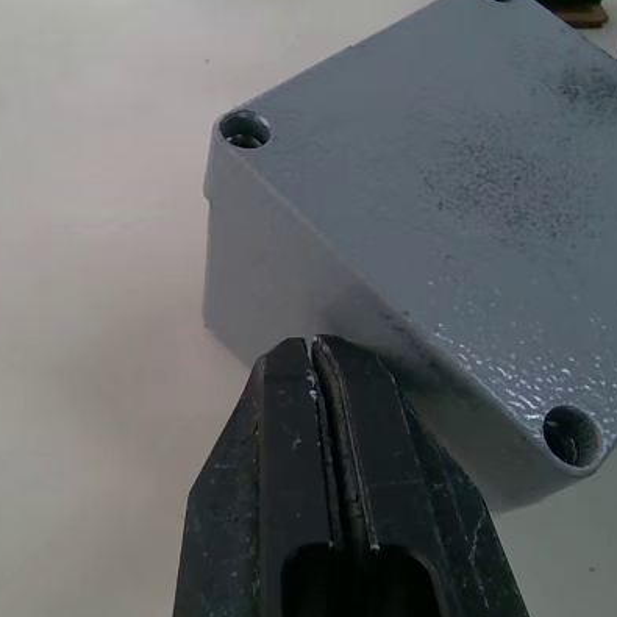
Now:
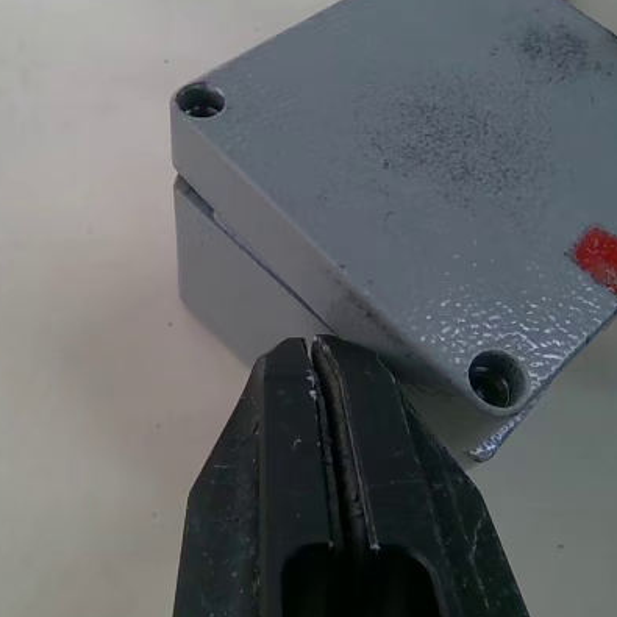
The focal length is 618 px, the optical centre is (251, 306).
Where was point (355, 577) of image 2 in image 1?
on the gripper
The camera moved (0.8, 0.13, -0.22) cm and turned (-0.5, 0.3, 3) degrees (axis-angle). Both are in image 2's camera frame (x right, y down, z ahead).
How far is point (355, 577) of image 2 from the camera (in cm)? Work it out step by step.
Match in image 1: it moves with the camera, so can't triangulate
Depth ~ 5.8 cm
